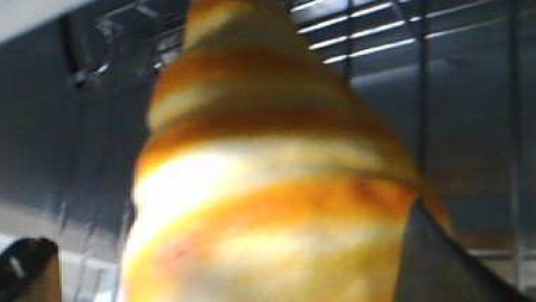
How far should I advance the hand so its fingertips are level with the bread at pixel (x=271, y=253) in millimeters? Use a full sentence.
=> The axial distance from the jaws to the bread at pixel (x=271, y=253) is 9 millimeters.
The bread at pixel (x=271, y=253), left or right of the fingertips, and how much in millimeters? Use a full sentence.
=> The lateral offset of the bread at pixel (x=271, y=253) from the gripper fingertips is 8 millimeters right.
